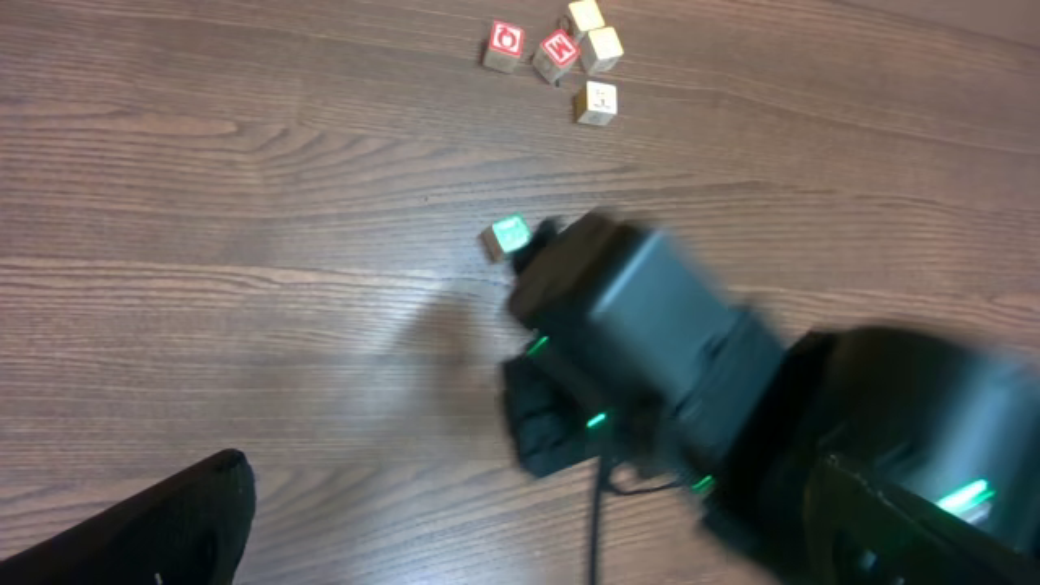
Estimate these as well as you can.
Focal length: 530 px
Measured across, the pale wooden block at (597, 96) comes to 3.9cm.
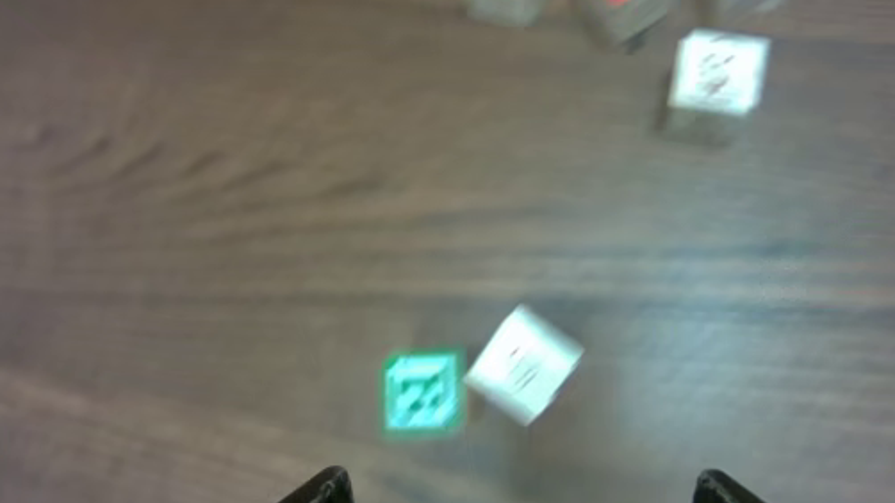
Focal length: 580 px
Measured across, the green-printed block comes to 3.1cm.
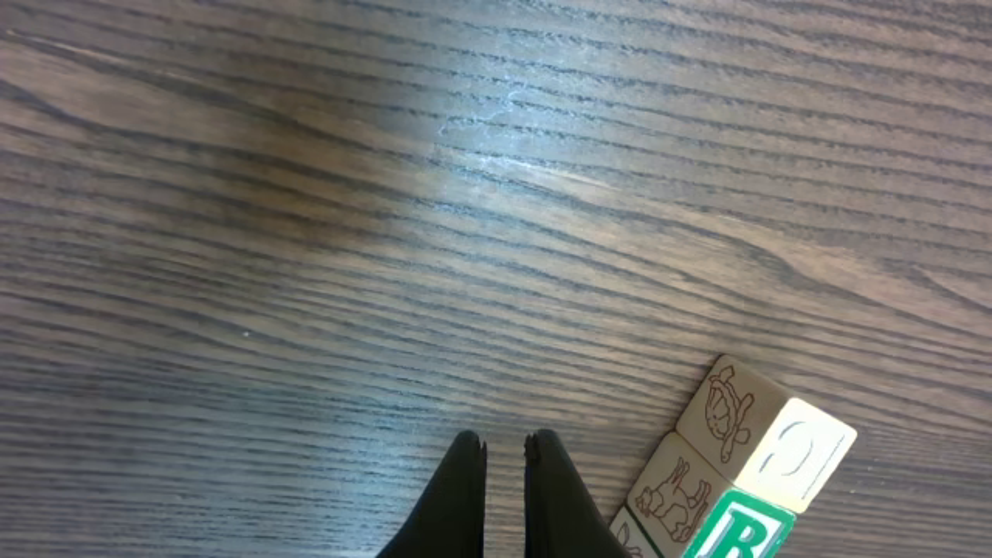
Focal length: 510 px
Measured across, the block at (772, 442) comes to 2.9cm.
